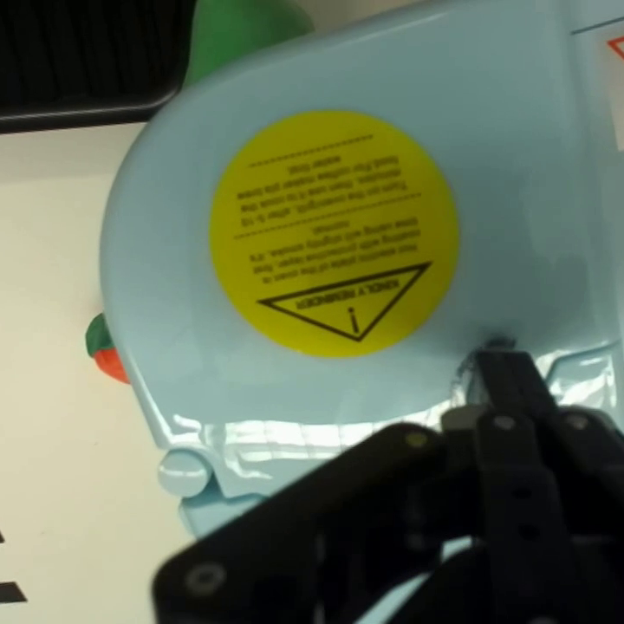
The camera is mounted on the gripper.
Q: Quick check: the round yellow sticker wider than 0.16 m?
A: no
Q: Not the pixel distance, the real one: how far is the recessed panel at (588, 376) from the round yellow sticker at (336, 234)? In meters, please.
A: 0.081
